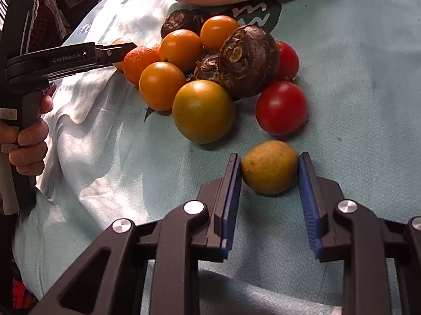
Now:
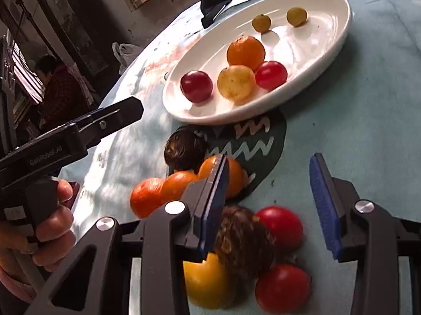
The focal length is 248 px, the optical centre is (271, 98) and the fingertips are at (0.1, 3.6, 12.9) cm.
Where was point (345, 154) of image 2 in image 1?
[334, 23]
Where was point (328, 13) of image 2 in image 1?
out of view
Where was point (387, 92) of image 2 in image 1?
out of view
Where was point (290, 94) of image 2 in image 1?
out of view
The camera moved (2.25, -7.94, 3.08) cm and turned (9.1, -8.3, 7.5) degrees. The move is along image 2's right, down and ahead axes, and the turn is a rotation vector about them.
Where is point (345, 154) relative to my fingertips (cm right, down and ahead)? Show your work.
Same point in image 1: (334, 23)
Lens distortion: too large to triangulate
Depth by eye ≈ 16.6 cm
Right of the camera ≈ 5.2 cm
Down from the camera ≈ 4.0 cm
Offset = (right, down, depth) - fingertips = (5.2, 4.0, 16.6) - (0.1, 3.6, 12.9) = (5.1, 0.4, 3.7) cm
Would closing now pinch that exact spot? no
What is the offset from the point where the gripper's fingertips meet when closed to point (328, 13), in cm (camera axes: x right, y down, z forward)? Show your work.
Same point in image 1: out of view, so can't triangulate
Depth by eye ≈ 29.9 cm
Right of the camera ≈ 7.4 cm
Down from the camera ≈ -11.0 cm
Offset = (right, down, depth) - fingertips = (7.4, -11.0, 29.9) - (0.1, 3.6, 12.9) = (7.3, -14.6, 17.0) cm
Would closing now pinch that exact spot? no
